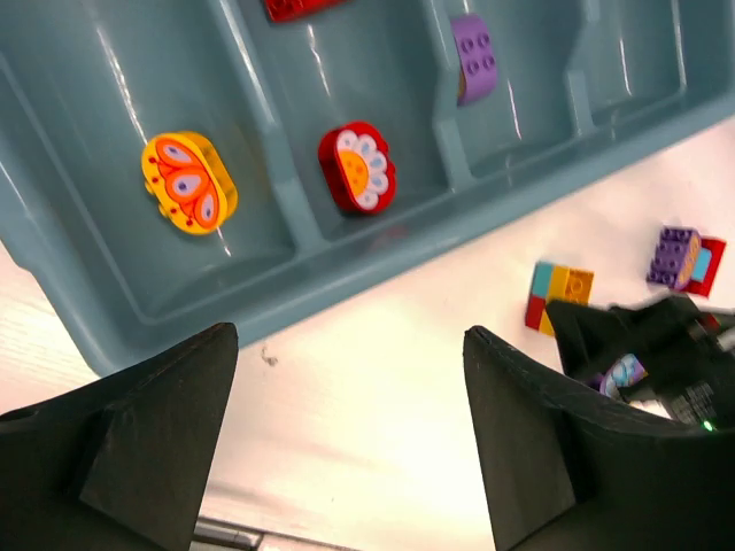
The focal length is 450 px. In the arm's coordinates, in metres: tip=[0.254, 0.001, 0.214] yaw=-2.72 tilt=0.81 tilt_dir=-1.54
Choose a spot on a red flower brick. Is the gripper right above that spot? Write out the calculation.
Red flower brick: pixel (357, 169)
Going straight down, the gripper lands at: (271, 279)
Error right in the image: about 0.064 m
Error up in the image: about 0.070 m
Image right, in the arm's axes = (cos(yaw), sin(yaw)) = (cos(-2.72), sin(-2.72)) = (-0.912, -0.409)
Image up, in the arm's axes = (-sin(yaw), cos(yaw)) = (0.409, -0.912)
Move = error right * image right + error up * image up = 0.064 * (-0.912, -0.409) + 0.070 * (0.409, -0.912) = (-0.030, -0.090) m
New position = tip + move = (0.254, 0.001) + (-0.030, -0.090) = (0.224, -0.089) m
Distance to move = sqrt((-0.030)^2 + (-0.090)^2) = 0.095 m
Lined up (within 0.02 m)? 0.095 >= 0.02, so no
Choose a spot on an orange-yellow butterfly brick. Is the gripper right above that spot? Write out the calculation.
Orange-yellow butterfly brick: pixel (190, 185)
Going straight down, the gripper lands at: (271, 279)
Error right in the image: about -0.044 m
Error up in the image: about 0.057 m
Image right, in the arm's axes = (cos(yaw), sin(yaw)) = (cos(-2.72), sin(-2.72)) = (-0.912, -0.409)
Image up, in the arm's axes = (-sin(yaw), cos(yaw)) = (0.409, -0.912)
Move = error right * image right + error up * image up = -0.044 * (-0.912, -0.409) + 0.057 * (0.409, -0.912) = (0.063, -0.034) m
New position = tip + move = (0.254, 0.001) + (0.063, -0.034) = (0.317, -0.033) m
Distance to move = sqrt(0.063^2 + (-0.034)^2) = 0.072 m
Lined up (within 0.02 m)? 0.072 >= 0.02, so no
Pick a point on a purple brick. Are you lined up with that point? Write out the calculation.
Purple brick: pixel (473, 59)
Going straight down, the gripper lands at: (271, 279)
Error right in the image: about 0.160 m
Error up in the image: about 0.156 m
Image right, in the arm's axes = (cos(yaw), sin(yaw)) = (cos(-2.72), sin(-2.72)) = (-0.912, -0.409)
Image up, in the arm's axes = (-sin(yaw), cos(yaw)) = (0.409, -0.912)
Move = error right * image right + error up * image up = 0.160 * (-0.912, -0.409) + 0.156 * (0.409, -0.912) = (-0.082, -0.208) m
New position = tip + move = (0.254, 0.001) + (-0.082, -0.208) = (0.172, -0.207) m
Distance to move = sqrt((-0.082)^2 + (-0.208)^2) = 0.224 m
Lined up (within 0.02 m)? 0.224 >= 0.02, so no
